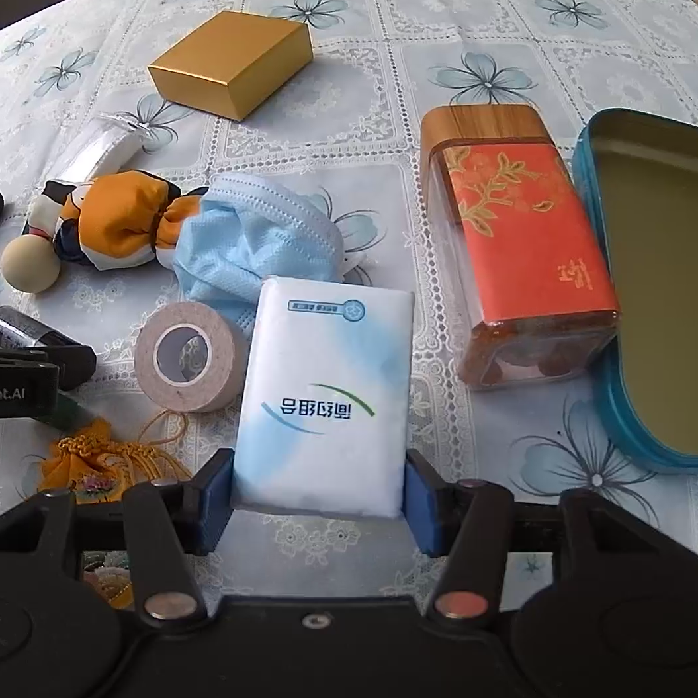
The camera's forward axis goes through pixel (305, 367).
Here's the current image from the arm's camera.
Hey, could you tell me where the white tissue pack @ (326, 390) sits relative to the gripper camera? Give me x, y, z in inches, with the axes defined as x right, y down, z forward. (0.1, 0.5, 5.3)
